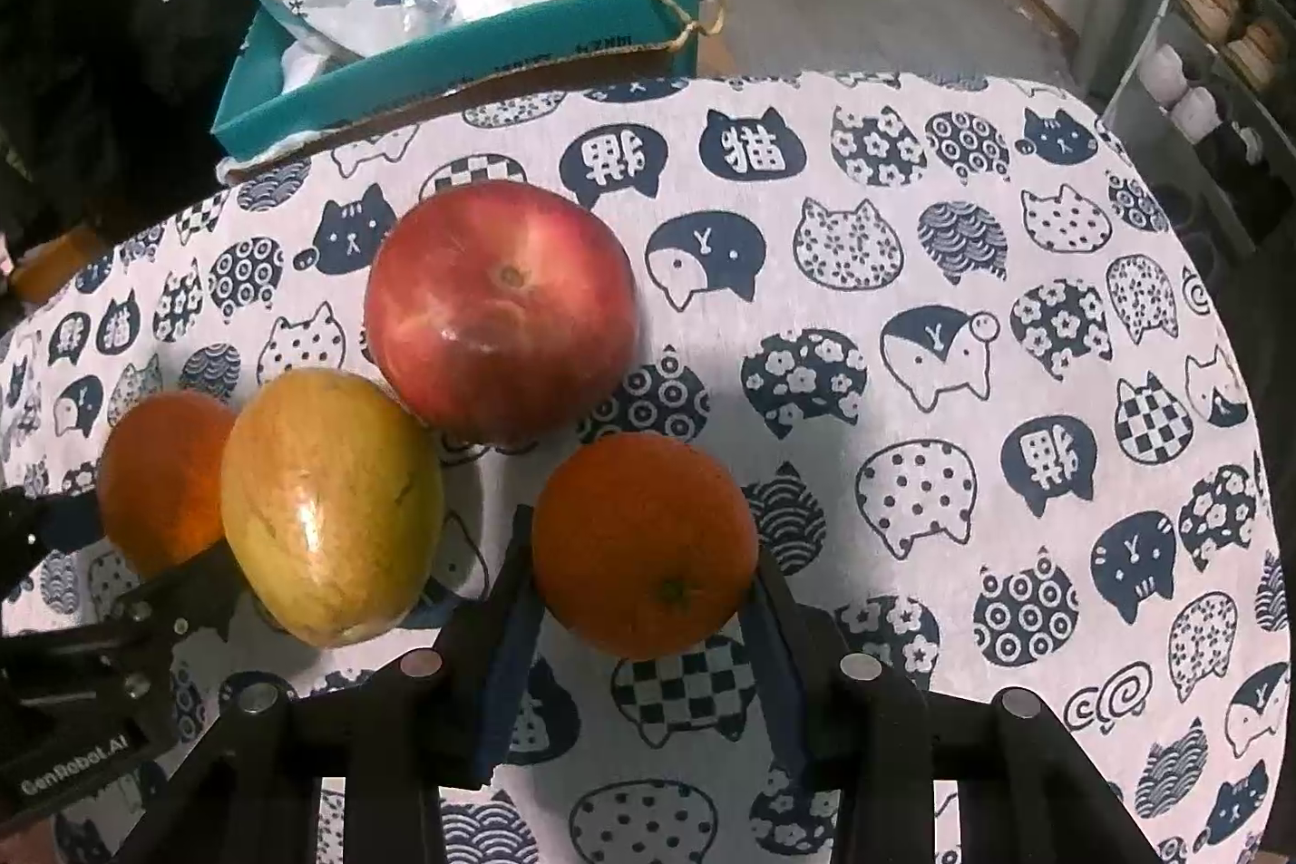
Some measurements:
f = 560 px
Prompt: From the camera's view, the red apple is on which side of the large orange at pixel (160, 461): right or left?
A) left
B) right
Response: B) right

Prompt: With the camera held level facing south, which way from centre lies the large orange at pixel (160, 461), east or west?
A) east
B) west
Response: A) east

